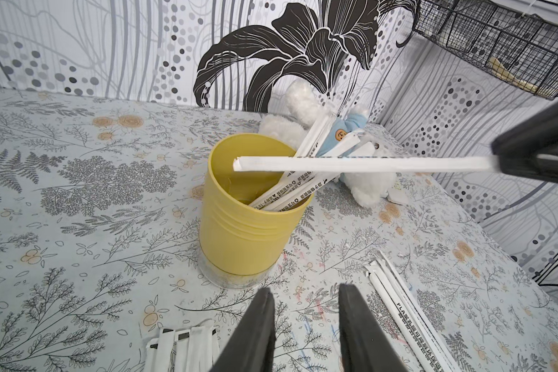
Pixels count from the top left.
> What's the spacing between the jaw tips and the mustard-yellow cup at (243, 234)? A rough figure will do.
Approximately 15 centimeters.
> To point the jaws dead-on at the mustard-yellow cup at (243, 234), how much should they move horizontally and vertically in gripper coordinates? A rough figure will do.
Left: 6 centimeters, down: 8 centimeters.
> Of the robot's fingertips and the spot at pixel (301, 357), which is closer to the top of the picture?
The robot's fingertips.
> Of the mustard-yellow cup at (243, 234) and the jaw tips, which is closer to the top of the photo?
The mustard-yellow cup at (243, 234).
